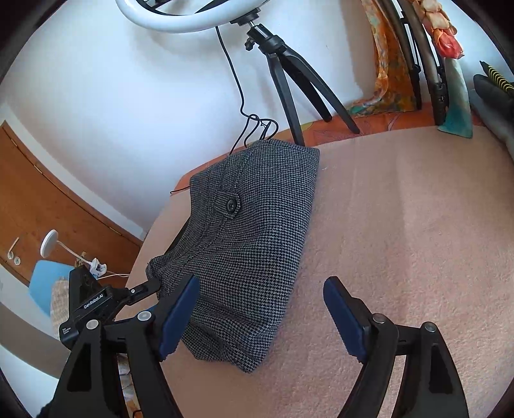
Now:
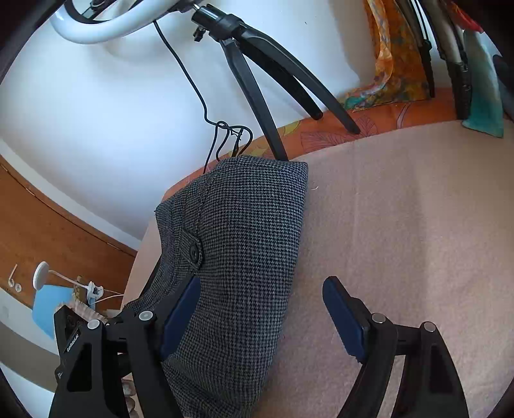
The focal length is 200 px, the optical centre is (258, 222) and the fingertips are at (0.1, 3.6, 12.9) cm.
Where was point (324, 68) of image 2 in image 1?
[336, 82]
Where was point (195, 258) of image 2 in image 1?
[231, 209]
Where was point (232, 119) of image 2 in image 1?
[260, 114]
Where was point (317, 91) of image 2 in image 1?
[330, 99]
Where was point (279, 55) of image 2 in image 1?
[306, 70]
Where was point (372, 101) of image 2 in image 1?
[371, 110]
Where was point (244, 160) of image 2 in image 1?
[275, 142]
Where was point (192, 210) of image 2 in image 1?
[232, 174]
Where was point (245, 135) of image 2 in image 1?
[272, 127]
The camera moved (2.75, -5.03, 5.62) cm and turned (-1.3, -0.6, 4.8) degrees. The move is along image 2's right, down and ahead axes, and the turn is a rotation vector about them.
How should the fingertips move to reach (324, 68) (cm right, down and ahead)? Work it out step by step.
In image 1: (336, 82)
Lens distortion: too large to triangulate
Estimated depth ≈ 18.3 cm
Right of the camera ≈ 8.2 cm
Down from the camera ≈ -19.2 cm
Offset = (right, down, depth) − fingertips = (8.2, -19.2, 18.3) − (0.1, 3.6, 12.9) = (8.1, -22.8, 5.4) cm
Would closing now pinch that exact spot? no
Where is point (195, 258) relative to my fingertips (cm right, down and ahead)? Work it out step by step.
In image 1: (231, 209)
Lens distortion: small
Corrected for the turn = (231, 209) rotated by (1.3, 0.6, -4.8) degrees = (232, 207)
Shift in y = 207 − 258 = -51 px
Pixels from centre = 207 − 222 = -15 px
Depth = (focal length × move down − pixels from centre × move ahead) ÷ shift = (200 × (-5.03) − (-15) × 5.62) ÷ (-51) = (-1006 − (-84.3)) ÷ (-51) = -921.7 ÷ (-51) = 18.1 cm
Right of the camera ≈ -6.1 cm
Down from the camera ≈ 3.4 cm
Offset = (right, down, depth) − fingertips = (-6.1, 3.4, 18.1) − (0.1, 3.6, 12.9) = (-6.2, -0.2, 5.2) cm
Would closing now pinch that exact spot? no
